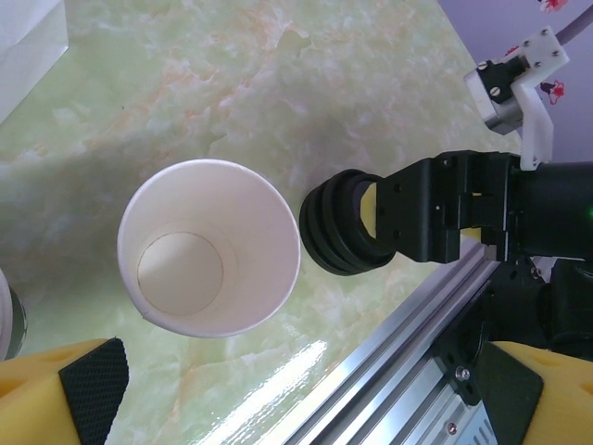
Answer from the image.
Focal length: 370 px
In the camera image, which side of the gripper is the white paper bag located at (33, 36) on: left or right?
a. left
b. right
a.
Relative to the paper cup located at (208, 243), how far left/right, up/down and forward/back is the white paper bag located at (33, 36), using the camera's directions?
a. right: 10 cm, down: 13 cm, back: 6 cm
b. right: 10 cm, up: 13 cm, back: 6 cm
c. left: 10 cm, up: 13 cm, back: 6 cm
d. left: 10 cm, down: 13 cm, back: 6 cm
c.
